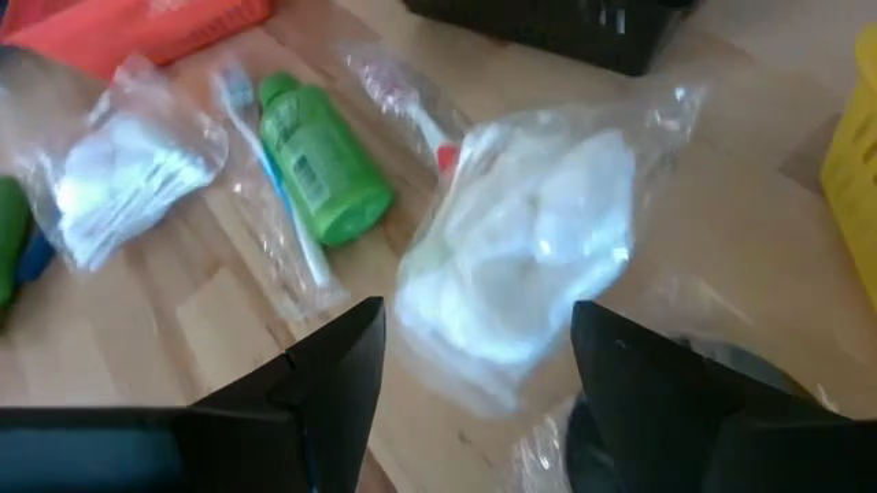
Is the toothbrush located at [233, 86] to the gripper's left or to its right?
With the gripper as reference, the toothbrush located at [233, 86] sits to the left.
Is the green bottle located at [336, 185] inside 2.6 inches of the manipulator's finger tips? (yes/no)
no
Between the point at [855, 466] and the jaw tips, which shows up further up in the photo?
The jaw tips are further up in the photo.
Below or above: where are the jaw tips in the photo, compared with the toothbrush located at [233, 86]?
In the photo, the jaw tips are below the toothbrush located at [233, 86].
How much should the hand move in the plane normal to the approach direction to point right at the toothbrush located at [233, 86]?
Aligning the claw with the toothbrush located at [233, 86] in the end effector's frame takes 130 millimeters to the left and 57 millimeters up.
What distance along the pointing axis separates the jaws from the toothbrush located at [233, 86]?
The remaining forward travel before the fingers are even with the toothbrush located at [233, 86] is 174 millimeters.
